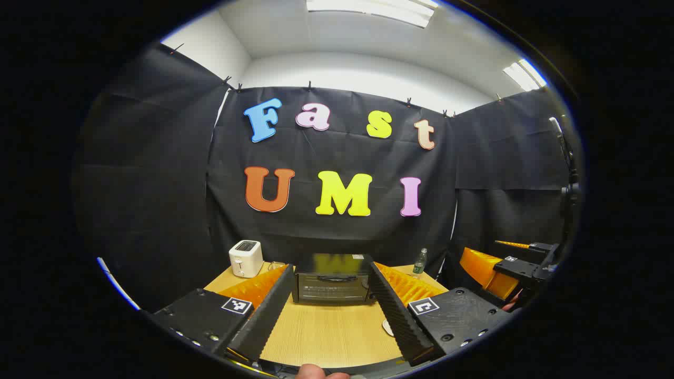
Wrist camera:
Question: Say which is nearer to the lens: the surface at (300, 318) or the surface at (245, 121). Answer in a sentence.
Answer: Between the surface at (245, 121) and the surface at (300, 318), the nearer to the camera turns out to be the surface at (300, 318).

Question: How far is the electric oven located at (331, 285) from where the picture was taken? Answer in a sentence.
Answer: Seen from the camera, the electric oven located at (331, 285) lies at a depth of 48.8 cm.

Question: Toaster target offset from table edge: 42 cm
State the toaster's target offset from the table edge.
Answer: 42 cm

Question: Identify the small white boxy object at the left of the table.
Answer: It looks like a white toaster.

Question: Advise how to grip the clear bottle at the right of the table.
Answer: Grip its sides gently, keeping it upright.

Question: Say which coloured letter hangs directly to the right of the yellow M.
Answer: The pink letter I hangs directly to the right of the yellow M.

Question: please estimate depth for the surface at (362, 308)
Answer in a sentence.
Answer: Measured from the camera, the surface at (362, 308) is 46.6 cm away.

